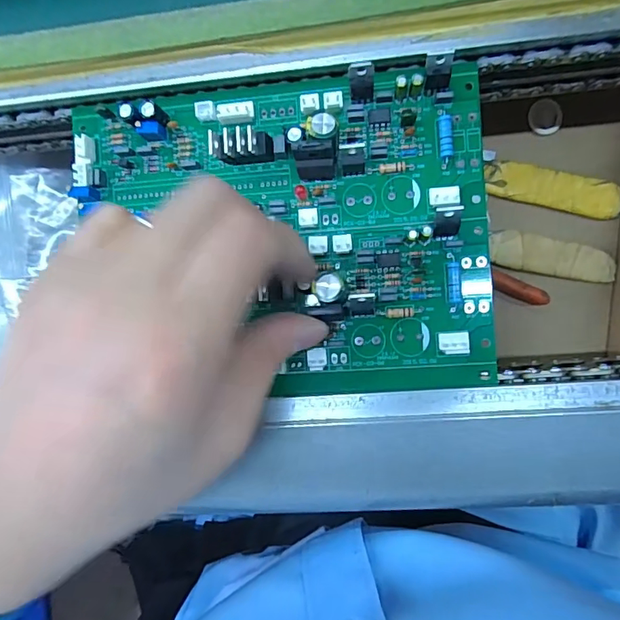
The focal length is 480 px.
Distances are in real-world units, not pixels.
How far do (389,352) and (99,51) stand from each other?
0.175 meters

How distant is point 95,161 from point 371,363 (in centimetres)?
15.2

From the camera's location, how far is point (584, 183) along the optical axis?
0.284 m

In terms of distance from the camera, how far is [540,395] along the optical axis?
190 millimetres

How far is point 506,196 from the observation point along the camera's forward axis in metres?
0.289

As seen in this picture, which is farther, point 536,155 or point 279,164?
point 536,155

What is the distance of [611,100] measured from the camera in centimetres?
28.8

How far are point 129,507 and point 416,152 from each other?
0.169 m

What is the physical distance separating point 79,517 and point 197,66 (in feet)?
0.582

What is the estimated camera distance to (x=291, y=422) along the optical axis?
0.197m

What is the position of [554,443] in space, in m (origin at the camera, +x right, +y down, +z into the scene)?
(0.093, 0.051, 0.183)

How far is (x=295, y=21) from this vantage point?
0.627ft

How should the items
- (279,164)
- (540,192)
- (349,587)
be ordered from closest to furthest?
(349,587), (279,164), (540,192)

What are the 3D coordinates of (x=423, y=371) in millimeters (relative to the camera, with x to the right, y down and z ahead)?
(48, 26, 202)

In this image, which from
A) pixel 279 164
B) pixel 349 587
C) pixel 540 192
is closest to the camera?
pixel 349 587

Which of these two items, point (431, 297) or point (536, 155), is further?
point (536, 155)

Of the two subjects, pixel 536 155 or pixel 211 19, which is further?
pixel 536 155

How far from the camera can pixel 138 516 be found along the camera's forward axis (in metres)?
0.142

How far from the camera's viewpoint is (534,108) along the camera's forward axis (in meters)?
0.291

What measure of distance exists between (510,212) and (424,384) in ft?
0.471

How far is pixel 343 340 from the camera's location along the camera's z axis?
20.6 centimetres

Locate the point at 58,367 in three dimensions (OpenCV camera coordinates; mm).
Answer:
(-66, 15, 127)
